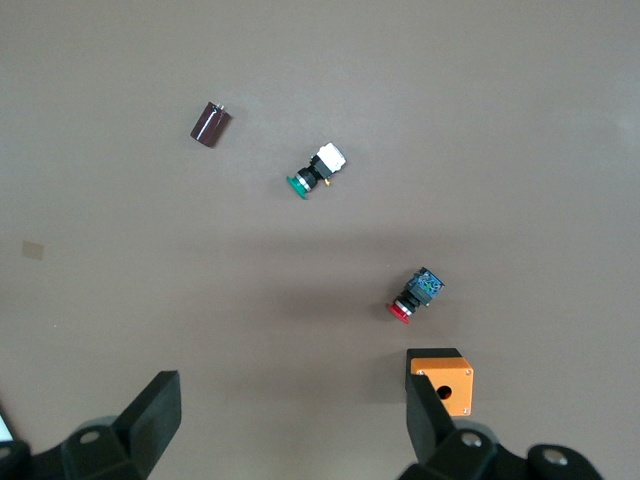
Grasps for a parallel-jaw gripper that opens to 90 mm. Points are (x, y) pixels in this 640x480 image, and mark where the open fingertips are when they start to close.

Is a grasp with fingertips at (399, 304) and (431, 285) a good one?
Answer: No

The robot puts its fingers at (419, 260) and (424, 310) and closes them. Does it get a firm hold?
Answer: Yes

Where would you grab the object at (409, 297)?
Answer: [[398, 281], [429, 305]]

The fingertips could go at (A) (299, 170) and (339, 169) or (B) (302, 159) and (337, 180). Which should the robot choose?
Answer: B

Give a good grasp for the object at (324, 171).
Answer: [[303, 155], [332, 190]]

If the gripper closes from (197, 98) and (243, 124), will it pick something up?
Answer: Yes

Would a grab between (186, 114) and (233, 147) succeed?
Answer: Yes

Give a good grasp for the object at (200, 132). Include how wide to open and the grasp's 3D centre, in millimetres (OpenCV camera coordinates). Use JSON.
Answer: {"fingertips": [[196, 115], [229, 136]], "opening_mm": 51, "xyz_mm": [-147, -155, 517]}

